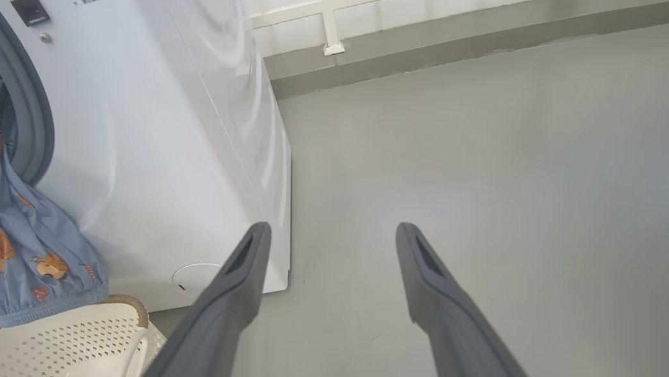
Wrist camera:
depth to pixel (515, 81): 0.84 m
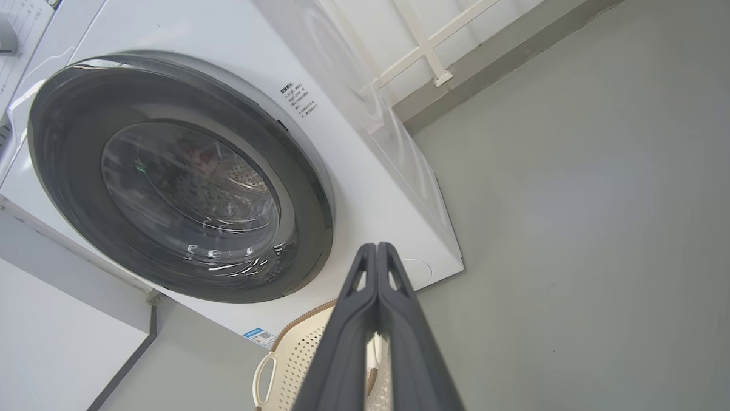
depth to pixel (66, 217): 0.47 m
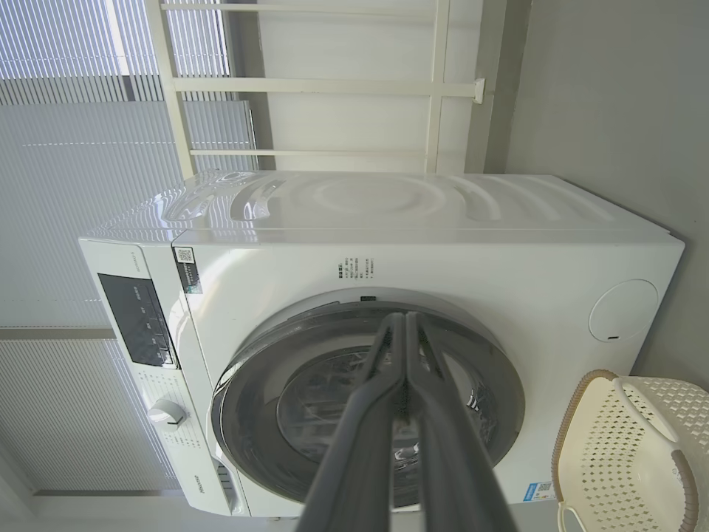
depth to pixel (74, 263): 1.41 m
